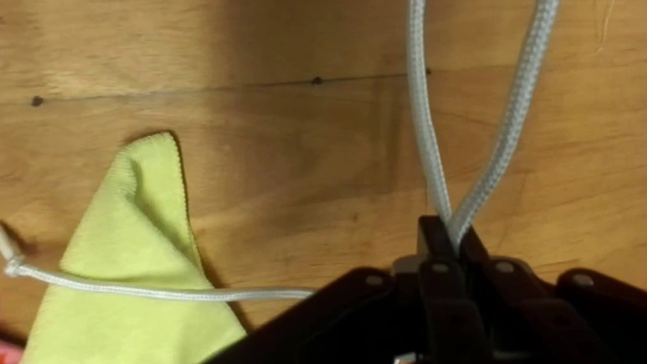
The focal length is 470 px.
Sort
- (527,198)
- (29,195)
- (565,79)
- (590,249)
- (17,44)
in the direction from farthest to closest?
1. (590,249)
2. (527,198)
3. (565,79)
4. (29,195)
5. (17,44)

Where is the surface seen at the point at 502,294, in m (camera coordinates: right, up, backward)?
(0.043, -0.027, -0.111)

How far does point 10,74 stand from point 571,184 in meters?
0.35

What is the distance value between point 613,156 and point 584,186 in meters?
0.03

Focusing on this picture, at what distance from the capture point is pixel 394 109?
0.29m

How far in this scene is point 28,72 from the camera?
24.9cm

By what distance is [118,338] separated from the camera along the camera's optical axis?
282 millimetres

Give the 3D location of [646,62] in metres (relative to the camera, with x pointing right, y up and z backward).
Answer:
(0.227, 0.084, -0.314)

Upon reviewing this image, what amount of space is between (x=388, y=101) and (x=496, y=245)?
142 millimetres

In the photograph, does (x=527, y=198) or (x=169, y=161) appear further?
(x=527, y=198)

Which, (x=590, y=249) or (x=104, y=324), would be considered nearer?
(x=104, y=324)

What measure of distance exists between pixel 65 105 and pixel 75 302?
4.21 inches

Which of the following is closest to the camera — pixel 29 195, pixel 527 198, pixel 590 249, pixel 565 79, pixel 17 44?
pixel 17 44

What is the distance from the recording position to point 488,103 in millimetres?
303

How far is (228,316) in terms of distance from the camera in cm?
29.5

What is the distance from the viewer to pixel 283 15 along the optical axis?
26.3cm

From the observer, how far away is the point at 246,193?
290 mm

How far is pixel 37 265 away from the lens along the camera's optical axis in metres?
0.28

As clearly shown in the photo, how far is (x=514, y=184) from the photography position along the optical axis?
32.7cm

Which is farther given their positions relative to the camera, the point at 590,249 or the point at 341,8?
the point at 590,249

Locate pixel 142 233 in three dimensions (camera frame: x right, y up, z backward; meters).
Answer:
(-0.094, -0.027, -0.255)

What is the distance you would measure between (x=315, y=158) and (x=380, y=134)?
0.04 m

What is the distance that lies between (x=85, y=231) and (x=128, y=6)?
11.9cm
